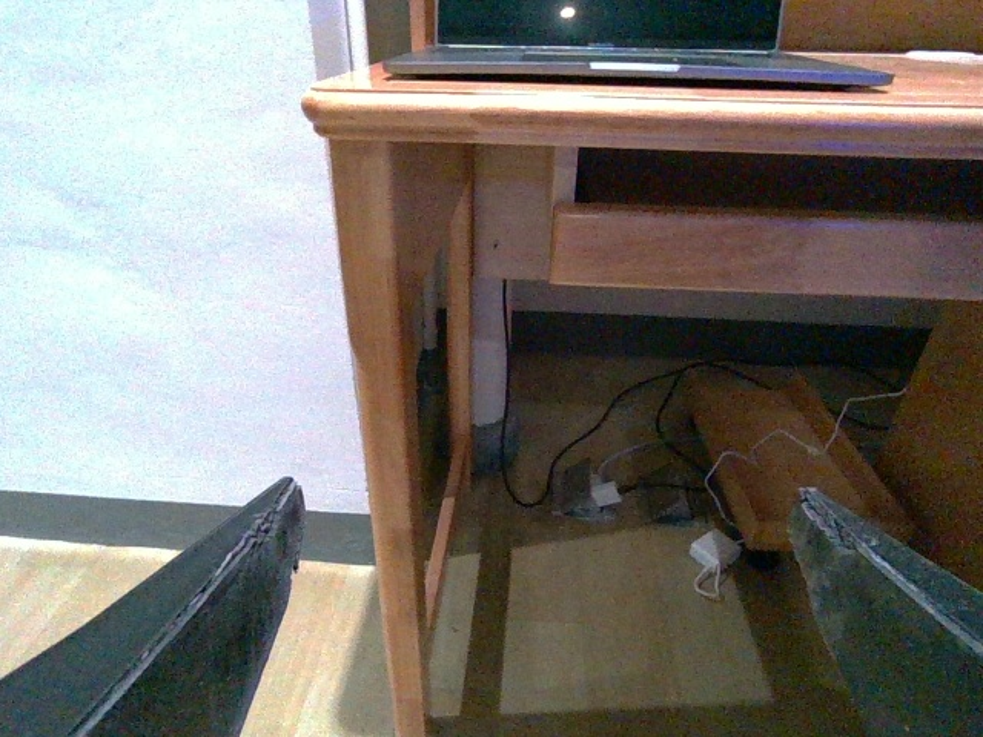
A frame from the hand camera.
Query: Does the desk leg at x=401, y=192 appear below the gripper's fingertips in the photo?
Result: no
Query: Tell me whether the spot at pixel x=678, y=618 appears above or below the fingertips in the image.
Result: below
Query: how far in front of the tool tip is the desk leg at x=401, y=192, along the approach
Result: about 31.4 cm
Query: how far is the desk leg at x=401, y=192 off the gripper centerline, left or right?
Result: left 6.4 cm
